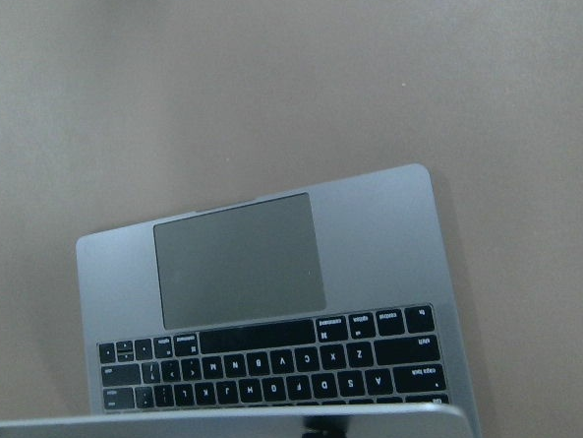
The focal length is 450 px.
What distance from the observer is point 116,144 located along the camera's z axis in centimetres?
40.4

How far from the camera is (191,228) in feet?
1.198

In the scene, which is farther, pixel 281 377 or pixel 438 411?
pixel 281 377

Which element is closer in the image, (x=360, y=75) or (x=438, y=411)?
(x=438, y=411)

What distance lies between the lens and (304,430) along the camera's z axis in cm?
19.0

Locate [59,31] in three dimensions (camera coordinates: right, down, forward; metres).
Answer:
(-0.226, -0.182, 0.436)

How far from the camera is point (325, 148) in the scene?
33.8 cm

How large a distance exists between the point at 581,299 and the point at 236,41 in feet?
1.011

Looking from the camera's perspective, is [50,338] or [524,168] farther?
[50,338]

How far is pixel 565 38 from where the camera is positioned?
29.0 centimetres

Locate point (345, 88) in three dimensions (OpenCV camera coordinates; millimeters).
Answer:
(40, -97, 336)

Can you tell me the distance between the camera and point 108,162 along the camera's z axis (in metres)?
0.405

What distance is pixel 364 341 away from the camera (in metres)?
0.313

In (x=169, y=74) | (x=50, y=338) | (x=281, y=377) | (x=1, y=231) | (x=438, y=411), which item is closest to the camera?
(x=438, y=411)

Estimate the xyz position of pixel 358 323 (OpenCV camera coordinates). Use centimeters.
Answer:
(4.6, 7.2, 31.5)

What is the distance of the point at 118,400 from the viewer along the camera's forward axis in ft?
1.237

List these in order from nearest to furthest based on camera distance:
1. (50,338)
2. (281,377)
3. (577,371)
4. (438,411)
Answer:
(438,411) → (577,371) → (281,377) → (50,338)

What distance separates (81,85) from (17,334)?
0.243 m

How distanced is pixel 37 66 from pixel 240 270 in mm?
299

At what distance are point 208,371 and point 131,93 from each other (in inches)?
9.74

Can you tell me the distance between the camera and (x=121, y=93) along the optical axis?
406 millimetres

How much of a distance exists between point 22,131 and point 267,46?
266mm

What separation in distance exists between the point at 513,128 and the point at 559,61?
0.164 ft
